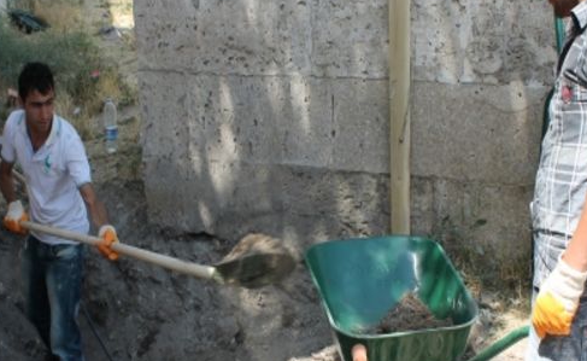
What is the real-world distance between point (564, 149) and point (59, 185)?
106 inches

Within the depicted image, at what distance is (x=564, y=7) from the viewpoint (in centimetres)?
284

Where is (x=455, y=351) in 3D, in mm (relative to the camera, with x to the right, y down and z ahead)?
(669, 709, 3803)

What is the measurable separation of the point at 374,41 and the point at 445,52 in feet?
1.27

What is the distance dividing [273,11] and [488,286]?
1.93 meters

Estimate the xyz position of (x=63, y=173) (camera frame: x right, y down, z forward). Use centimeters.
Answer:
(-115, -4, 459)

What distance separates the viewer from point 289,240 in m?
5.48

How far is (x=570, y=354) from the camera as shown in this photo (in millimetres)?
2914

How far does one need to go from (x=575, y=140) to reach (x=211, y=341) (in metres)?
2.99

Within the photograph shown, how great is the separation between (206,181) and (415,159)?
1309 mm

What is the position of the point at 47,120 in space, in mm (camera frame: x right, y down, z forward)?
(-1202, -294, 4499)

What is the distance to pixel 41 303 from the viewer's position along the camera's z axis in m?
4.88

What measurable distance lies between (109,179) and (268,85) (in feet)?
5.12

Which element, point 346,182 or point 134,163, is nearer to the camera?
point 346,182

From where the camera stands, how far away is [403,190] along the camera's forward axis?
5080mm

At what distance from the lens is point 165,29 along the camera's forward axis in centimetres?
546

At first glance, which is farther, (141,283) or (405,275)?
(141,283)

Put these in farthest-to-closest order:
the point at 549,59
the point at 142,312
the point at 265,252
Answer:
the point at 142,312 → the point at 549,59 → the point at 265,252

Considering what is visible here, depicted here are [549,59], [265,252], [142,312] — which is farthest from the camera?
[142,312]

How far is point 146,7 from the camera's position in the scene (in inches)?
216

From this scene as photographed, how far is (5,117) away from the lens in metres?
7.56

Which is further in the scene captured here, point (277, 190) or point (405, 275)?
point (277, 190)

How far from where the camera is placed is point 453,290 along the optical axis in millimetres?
4198
